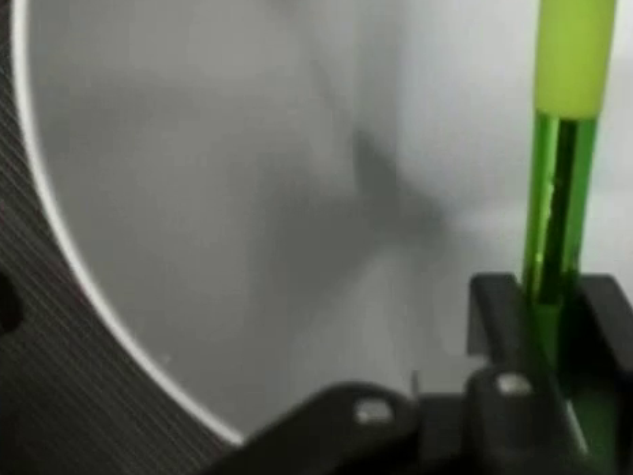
(1) Tell me how far into the scene the grey bowl @ (162, 78) sits, measured from the camera. Give it in cm.
Solution: 19.7
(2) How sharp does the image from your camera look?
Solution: Soft and slightly blurry
(3) Based on this photo, what's the distance between the surface at (497, 422) and the surface at (443, 308), in cm?
Solution: 13.2
(4) Tell me the distance between the surface at (52, 380) and the grey bowl @ (162, 78). Give it in cm.
Solution: 98.2
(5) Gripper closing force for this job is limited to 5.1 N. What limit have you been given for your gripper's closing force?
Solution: The closing force is limited to 5.1 N.
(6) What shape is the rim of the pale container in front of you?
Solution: Its visible rim is curved, like part of a circle.
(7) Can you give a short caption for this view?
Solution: Gripper holding a green stick-like object over a pale round container
